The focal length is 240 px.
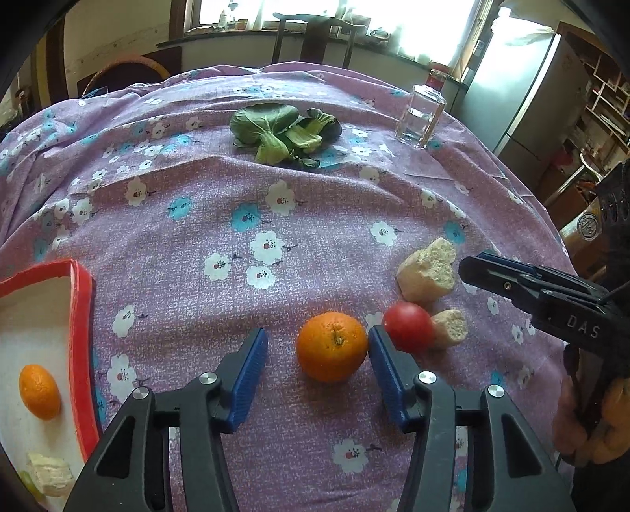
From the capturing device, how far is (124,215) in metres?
0.151

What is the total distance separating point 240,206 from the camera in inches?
6.68

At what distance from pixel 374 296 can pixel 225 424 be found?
0.120 metres

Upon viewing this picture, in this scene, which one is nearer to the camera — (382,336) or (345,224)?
(382,336)

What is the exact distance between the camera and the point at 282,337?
130mm

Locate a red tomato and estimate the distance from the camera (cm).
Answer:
(408, 326), 12.1 cm

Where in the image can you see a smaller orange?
(39, 392)

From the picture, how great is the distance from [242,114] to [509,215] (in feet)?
1.149

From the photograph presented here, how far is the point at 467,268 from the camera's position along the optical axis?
14.2cm

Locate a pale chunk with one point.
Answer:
(51, 473)

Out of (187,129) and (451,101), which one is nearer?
(187,129)

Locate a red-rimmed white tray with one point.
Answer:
[81, 346]

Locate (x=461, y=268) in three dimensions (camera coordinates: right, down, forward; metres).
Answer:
(0.098, -0.001, 0.146)

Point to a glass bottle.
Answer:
(421,114)

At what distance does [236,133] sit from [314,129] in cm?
8.2

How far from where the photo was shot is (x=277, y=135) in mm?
220

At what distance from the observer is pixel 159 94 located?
12.03 inches

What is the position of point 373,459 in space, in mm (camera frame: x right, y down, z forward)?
(30, 103, 100)

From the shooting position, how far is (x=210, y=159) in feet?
0.579

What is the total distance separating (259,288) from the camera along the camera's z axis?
0.470 feet

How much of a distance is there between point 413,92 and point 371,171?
6.66 inches

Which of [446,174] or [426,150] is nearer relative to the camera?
[446,174]
